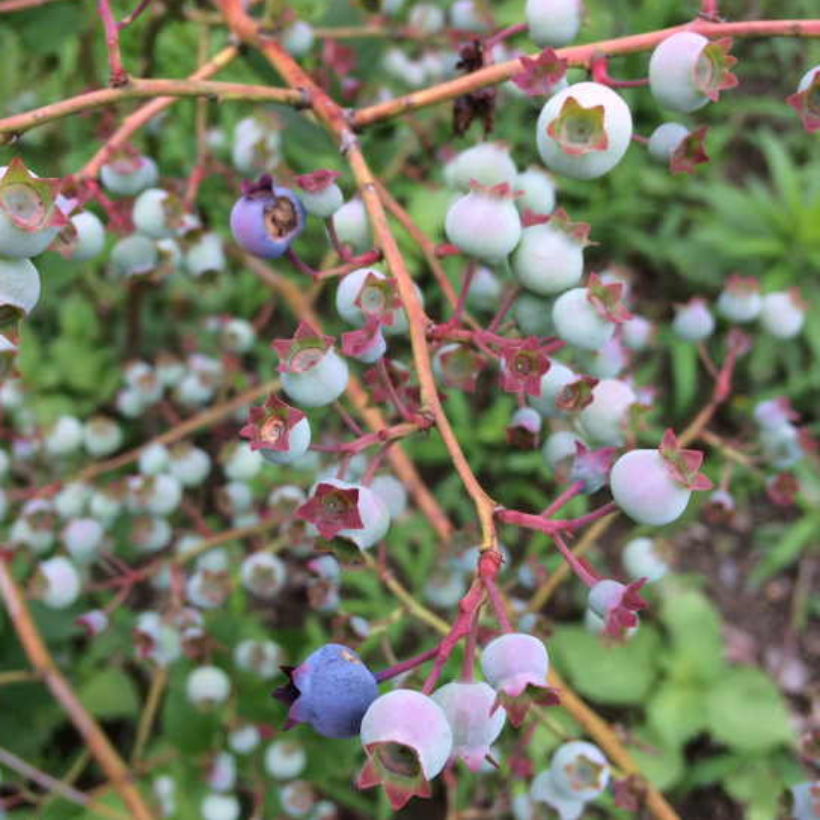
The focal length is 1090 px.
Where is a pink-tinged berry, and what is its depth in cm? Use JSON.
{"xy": [404, 745], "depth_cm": 11.6}
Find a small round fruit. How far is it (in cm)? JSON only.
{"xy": [584, 131], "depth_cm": 13.8}
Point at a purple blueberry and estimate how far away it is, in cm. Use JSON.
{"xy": [329, 692], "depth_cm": 12.2}
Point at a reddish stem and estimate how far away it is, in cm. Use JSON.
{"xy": [107, 21], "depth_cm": 14.9}
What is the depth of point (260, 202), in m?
0.14
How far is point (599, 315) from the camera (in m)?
0.14
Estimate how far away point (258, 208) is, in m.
0.14
